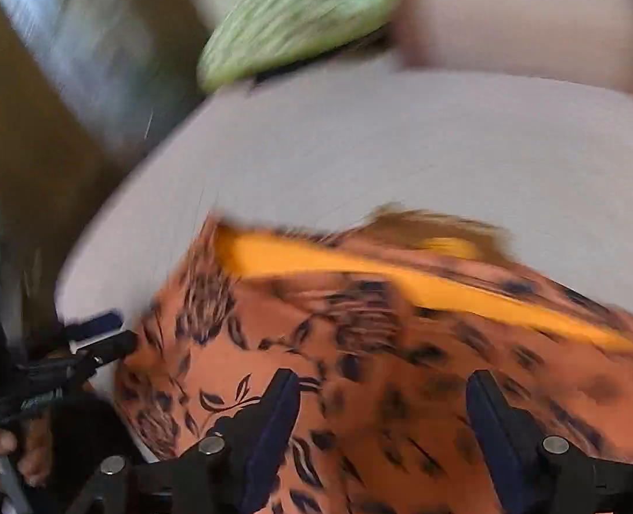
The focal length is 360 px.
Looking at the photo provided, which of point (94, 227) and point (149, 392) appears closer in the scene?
point (149, 392)

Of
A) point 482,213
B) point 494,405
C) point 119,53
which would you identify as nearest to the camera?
point 494,405

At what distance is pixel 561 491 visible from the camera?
0.05m

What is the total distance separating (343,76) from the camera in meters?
0.57

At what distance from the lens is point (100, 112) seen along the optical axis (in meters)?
0.91

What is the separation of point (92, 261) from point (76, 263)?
0.300 ft

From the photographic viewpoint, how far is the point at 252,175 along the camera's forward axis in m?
0.48

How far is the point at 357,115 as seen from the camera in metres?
0.47

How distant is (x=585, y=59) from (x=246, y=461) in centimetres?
58.9

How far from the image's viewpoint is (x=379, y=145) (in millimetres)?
409

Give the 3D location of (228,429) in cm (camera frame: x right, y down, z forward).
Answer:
(-2.5, 4.6, 8.7)

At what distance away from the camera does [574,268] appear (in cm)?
22.5

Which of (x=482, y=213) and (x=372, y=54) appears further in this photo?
(x=372, y=54)

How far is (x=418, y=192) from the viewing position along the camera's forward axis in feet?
1.11

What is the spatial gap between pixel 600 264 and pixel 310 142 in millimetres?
379

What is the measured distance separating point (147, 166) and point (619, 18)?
900 millimetres

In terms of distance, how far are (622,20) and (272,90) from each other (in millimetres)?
626

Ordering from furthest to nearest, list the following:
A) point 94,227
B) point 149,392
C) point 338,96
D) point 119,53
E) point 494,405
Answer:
point 119,53 → point 94,227 → point 338,96 → point 149,392 → point 494,405

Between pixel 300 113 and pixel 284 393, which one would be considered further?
pixel 300 113

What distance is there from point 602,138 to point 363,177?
282mm

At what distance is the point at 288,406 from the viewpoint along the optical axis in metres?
0.10

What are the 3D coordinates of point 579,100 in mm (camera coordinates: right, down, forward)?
(331, -216, 340)

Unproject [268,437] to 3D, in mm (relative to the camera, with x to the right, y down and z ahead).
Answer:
(-14, 47, 86)
